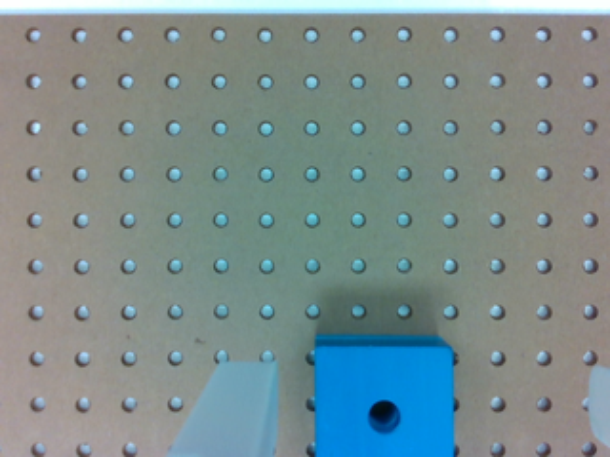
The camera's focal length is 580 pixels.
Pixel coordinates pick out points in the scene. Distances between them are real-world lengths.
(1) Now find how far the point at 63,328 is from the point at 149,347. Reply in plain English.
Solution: The straight-line distance between the point at 149,347 and the point at 63,328 is 48 millimeters.
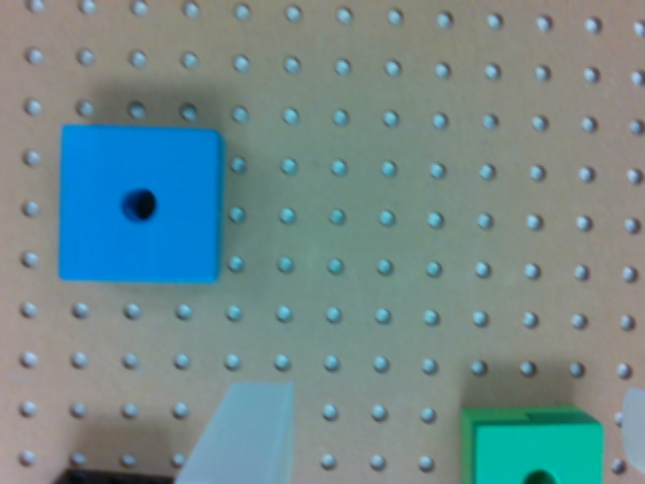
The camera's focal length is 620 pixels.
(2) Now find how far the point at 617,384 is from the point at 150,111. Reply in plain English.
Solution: The straight-line distance between the point at 150,111 and the point at 617,384 is 277 millimeters.
